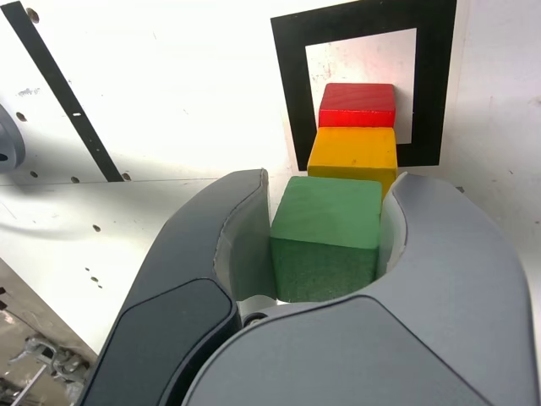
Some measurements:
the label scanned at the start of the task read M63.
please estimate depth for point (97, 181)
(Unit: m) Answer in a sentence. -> Its depth is about 0.321 m.
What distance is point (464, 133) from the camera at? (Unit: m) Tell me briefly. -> About 0.206 m.
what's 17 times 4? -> 17 times 4 is 68.
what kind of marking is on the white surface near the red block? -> there's a thick black square outline on it.
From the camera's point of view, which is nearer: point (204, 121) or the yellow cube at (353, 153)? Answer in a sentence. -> The nearer one is the yellow cube at (353, 153).
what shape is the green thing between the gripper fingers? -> it looks like a cube.
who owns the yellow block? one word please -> unknown
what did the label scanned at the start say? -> the label said M63.
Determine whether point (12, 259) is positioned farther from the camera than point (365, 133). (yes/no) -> yes
